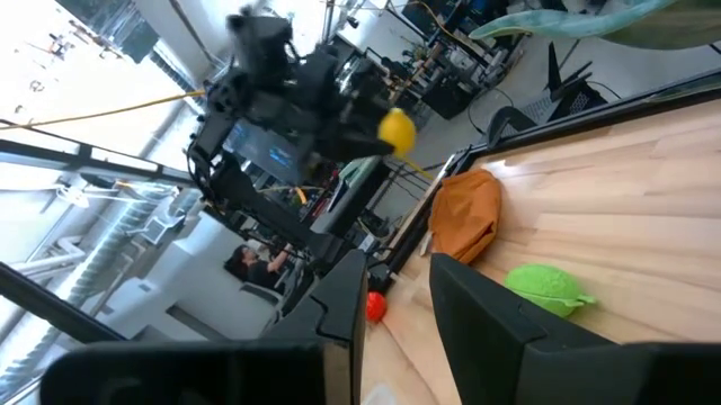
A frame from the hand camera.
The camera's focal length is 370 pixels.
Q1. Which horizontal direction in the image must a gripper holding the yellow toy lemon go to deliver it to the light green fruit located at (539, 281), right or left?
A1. right

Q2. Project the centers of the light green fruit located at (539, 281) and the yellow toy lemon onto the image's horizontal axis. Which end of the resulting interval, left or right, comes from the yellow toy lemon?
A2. left

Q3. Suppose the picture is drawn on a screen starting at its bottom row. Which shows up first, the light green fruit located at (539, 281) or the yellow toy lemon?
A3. the light green fruit

